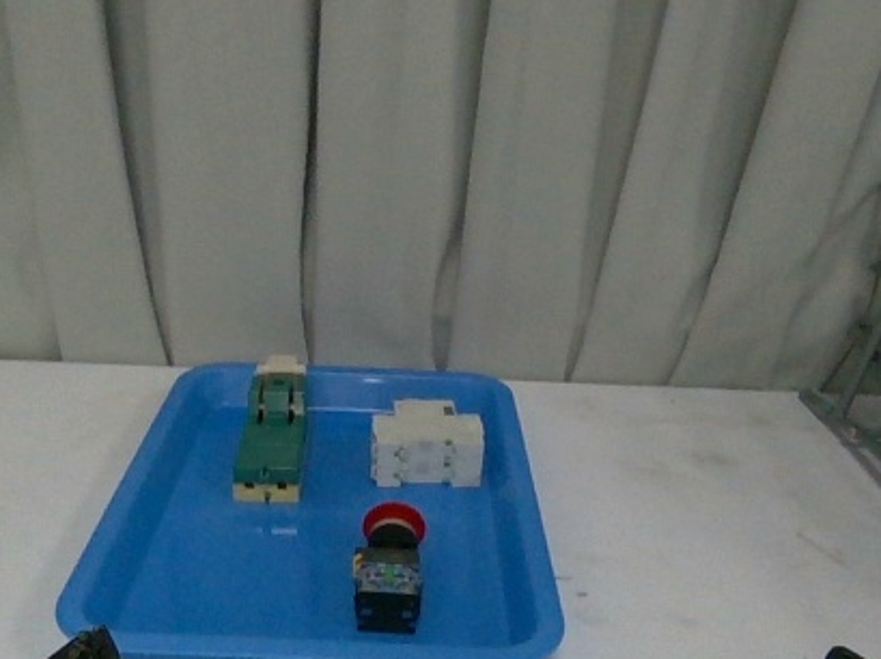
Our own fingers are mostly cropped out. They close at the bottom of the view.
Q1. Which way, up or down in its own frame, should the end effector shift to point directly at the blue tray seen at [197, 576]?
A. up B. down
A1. B.

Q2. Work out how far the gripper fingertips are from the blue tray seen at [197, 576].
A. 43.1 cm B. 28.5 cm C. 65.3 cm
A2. A.

